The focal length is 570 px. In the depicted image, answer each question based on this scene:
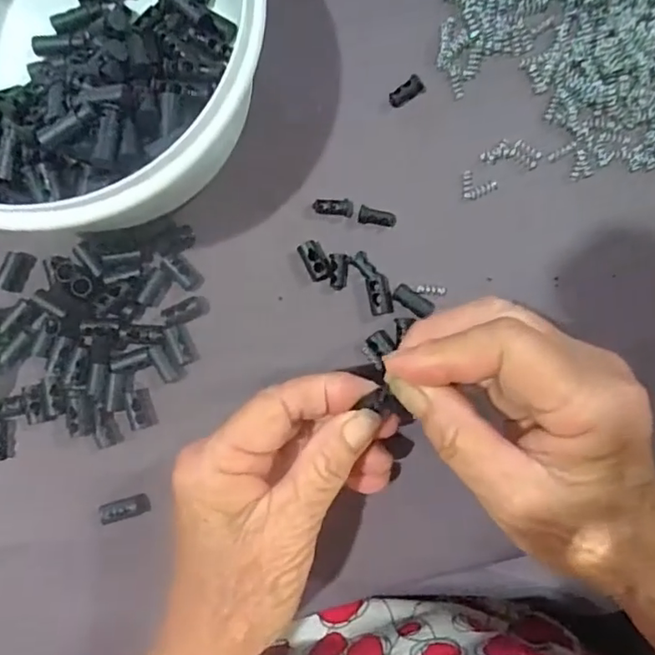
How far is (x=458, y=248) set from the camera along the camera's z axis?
0.279 m

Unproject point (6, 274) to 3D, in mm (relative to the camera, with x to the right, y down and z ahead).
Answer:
(-150, -25, 267)

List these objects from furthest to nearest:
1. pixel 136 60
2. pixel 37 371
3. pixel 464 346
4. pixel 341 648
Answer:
1. pixel 341 648
2. pixel 37 371
3. pixel 136 60
4. pixel 464 346

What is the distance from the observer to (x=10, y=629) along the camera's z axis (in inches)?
10.58

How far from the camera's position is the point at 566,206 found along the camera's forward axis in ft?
0.908

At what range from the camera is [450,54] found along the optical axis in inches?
10.83

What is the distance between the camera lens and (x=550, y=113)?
27.6 cm

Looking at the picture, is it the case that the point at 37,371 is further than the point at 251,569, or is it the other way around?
the point at 37,371

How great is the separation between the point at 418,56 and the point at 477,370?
169mm

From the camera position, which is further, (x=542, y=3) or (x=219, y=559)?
(x=542, y=3)

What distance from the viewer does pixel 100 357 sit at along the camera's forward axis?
26.6cm

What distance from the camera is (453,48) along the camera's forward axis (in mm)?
275

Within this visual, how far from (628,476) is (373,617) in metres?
0.185

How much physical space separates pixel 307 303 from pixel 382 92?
109 millimetres

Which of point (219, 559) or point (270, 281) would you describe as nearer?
point (219, 559)

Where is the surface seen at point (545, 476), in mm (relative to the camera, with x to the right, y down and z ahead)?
(71, 49, 188)

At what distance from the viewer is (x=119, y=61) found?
0.241m

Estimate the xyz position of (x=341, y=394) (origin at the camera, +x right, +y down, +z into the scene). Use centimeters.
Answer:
(0.6, 2.7, 23.0)

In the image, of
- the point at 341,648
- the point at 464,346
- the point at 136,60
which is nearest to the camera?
the point at 464,346

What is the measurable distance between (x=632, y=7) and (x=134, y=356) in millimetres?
286

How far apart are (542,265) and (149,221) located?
0.619 feet

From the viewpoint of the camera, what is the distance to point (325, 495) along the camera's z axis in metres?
0.217

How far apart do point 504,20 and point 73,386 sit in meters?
0.268
